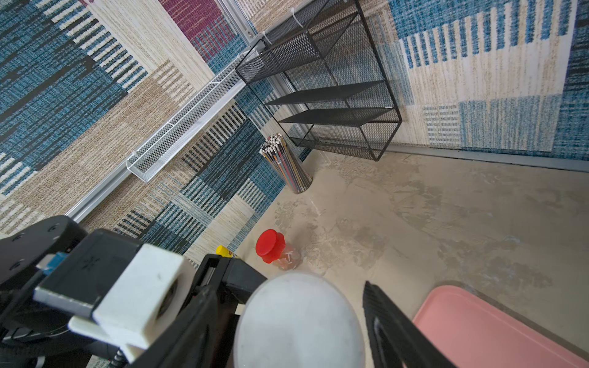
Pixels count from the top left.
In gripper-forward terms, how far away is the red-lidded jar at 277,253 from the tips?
29.4 centimeters
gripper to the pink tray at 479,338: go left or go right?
Right
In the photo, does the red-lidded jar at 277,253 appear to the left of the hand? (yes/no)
Yes
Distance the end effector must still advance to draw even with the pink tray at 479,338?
10.3 centimeters
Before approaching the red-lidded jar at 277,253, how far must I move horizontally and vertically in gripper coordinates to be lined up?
3.5 centimeters left; 26.2 centimeters down
